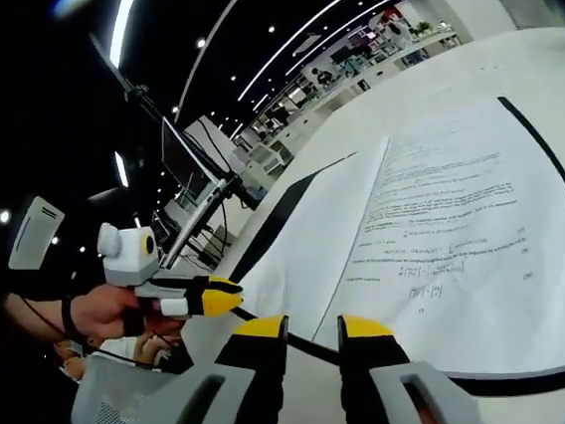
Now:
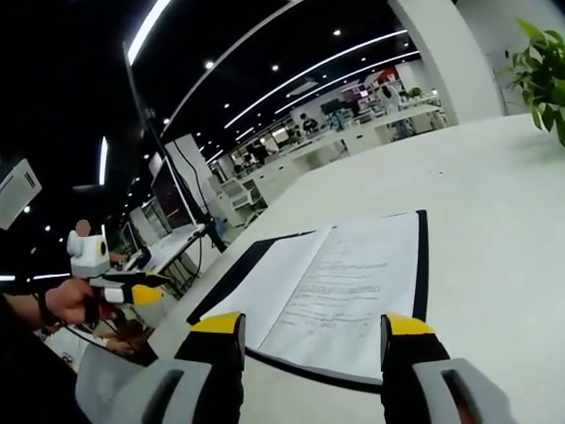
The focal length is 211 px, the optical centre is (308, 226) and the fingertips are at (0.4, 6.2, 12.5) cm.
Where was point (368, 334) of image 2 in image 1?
[540, 268]
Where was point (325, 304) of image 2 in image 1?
[427, 231]
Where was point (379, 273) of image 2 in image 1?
[495, 166]
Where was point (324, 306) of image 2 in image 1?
[427, 234]
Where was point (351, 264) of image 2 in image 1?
[443, 164]
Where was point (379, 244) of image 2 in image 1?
[470, 133]
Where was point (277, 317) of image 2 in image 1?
[341, 271]
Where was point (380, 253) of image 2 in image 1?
[479, 143]
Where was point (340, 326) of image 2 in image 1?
[474, 266]
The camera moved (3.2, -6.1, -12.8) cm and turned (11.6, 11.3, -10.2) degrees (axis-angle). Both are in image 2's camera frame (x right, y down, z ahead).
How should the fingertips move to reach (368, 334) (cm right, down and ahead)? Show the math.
Same point in image 1: (540, 268)
Lens distortion: too large to triangulate
Depth ≈ 19.8 cm
Right of the camera ≈ 6.4 cm
Down from the camera ≈ 11.5 cm
From the fingertips = (right, down, depth) − fingertips = (6.4, 11.5, 19.8) − (0.4, 6.2, 12.5) = (6.0, 5.3, 7.3) cm
Between the fingers? no
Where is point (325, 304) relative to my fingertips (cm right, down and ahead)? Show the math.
Same point in image 1: (427, 231)
Lens distortion: too large to triangulate
Depth ≈ 27.2 cm
Right of the camera ≈ 2.3 cm
Down from the camera ≈ 10.5 cm
From the fingertips = (right, down, depth) − fingertips = (2.3, 10.5, 27.2) − (0.4, 6.2, 12.5) = (1.9, 4.3, 14.7) cm
Between the fingers? no
